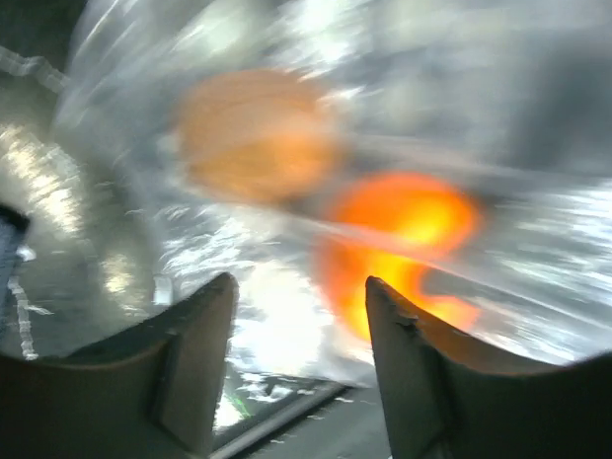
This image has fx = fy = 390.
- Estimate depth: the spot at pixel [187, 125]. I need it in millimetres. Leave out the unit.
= 191
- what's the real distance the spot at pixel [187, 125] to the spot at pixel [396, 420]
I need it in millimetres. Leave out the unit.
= 159
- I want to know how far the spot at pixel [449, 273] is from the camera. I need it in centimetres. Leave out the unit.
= 18.1
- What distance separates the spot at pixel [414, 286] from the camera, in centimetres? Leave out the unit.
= 17.7
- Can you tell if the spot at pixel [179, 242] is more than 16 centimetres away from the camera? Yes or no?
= yes
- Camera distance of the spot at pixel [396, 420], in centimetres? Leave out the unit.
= 10.8
